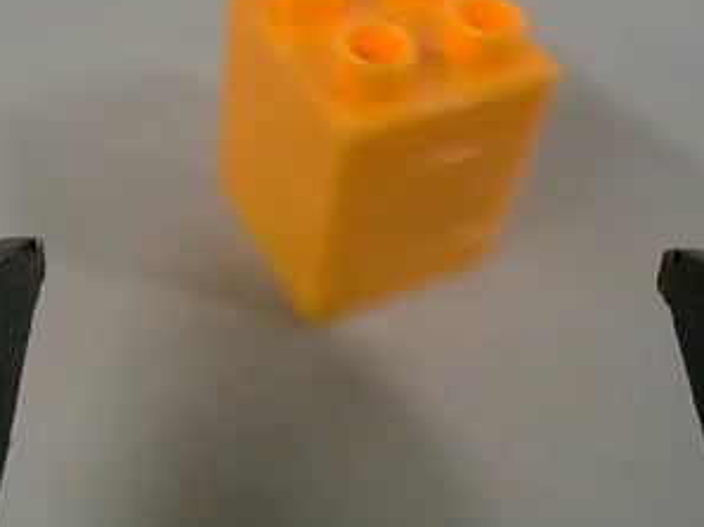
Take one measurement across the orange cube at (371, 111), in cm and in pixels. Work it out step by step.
Real span ≈ 5.0 cm
Edge pixels: (219, 172), (537, 45)
Span in pixels = √((537 − 219)² + (172 − 45)²) = 342 px
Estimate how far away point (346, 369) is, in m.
0.13
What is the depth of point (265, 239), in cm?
13.8
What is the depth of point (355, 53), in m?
0.12
